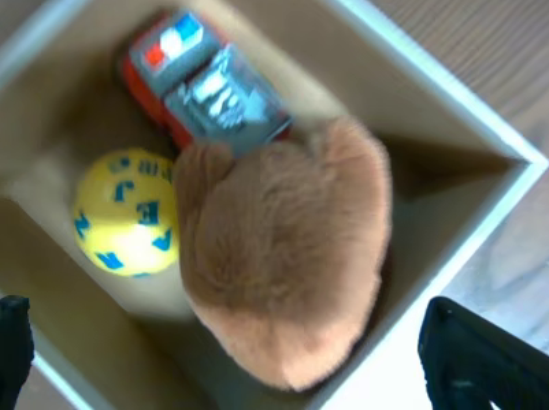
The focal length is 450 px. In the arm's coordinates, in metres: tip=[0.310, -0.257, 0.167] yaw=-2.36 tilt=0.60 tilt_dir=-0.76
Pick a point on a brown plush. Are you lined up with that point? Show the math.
Brown plush: pixel (285, 207)
Going straight down, the gripper lands at: (221, 285)
Error right in the image ≈ 0.022 m
Error up in the image ≈ 0.028 m
Image right, in the arm's axes = (cos(yaw), sin(yaw)) = (cos(-2.36), sin(-2.36)) = (-0.710, -0.704)
Image up, in the arm's axes = (-sin(yaw), cos(yaw)) = (0.704, -0.710)
Move = error right * image right + error up * image up = 0.022 * (-0.710, -0.704) + 0.028 * (0.704, -0.710) = (0.004, -0.035) m
New position = tip + move = (0.310, -0.257) + (0.004, -0.035) = (0.314, -0.292) m
Length of the move = sqrt(0.004^2 + (-0.035)^2) = 0.035 m
Lined up (within 0.02 m)? 0.035 >= 0.02, so no
